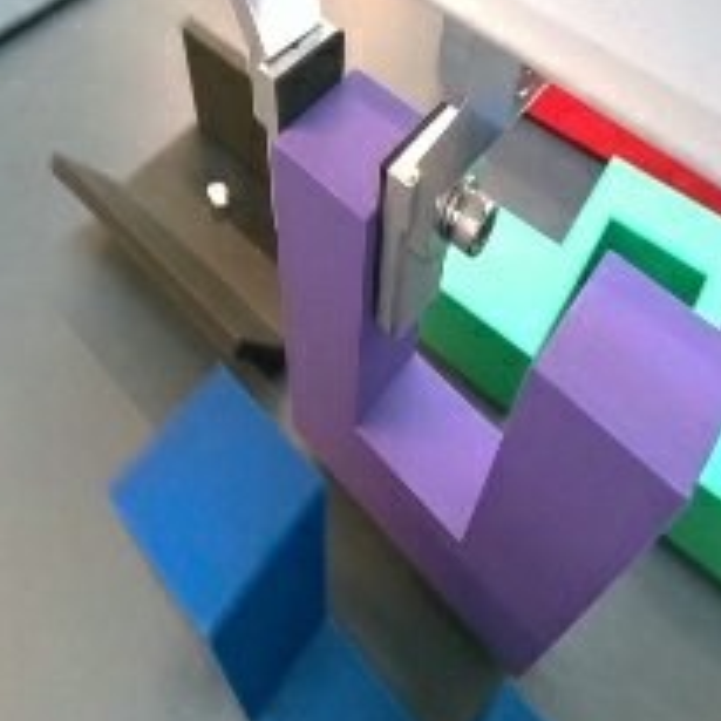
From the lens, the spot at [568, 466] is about 0.110 m away.
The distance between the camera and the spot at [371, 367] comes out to 0.162 m.
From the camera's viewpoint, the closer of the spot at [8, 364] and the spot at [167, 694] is the spot at [167, 694].
